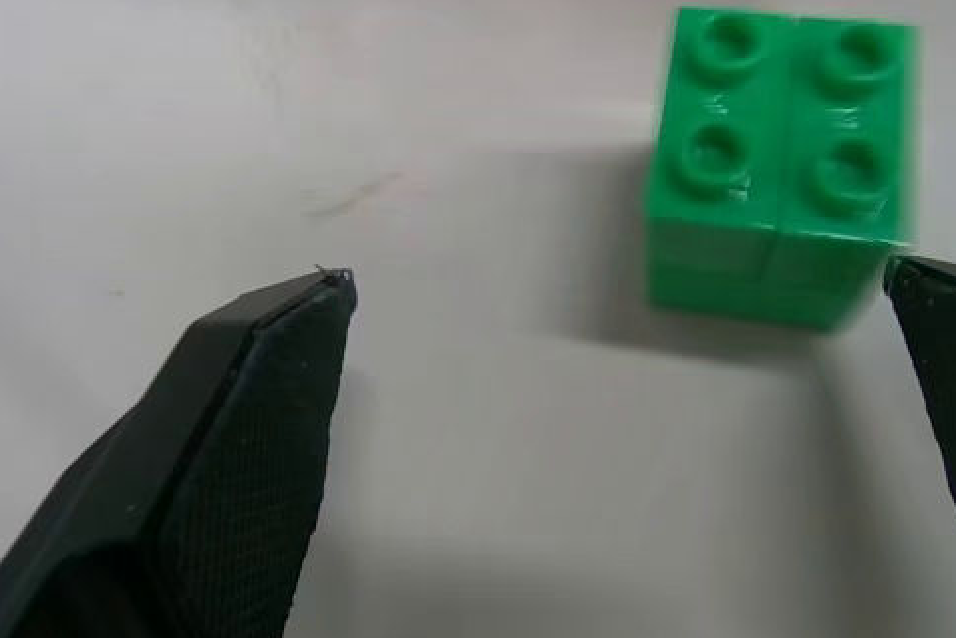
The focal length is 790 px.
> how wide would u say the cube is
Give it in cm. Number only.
3.3
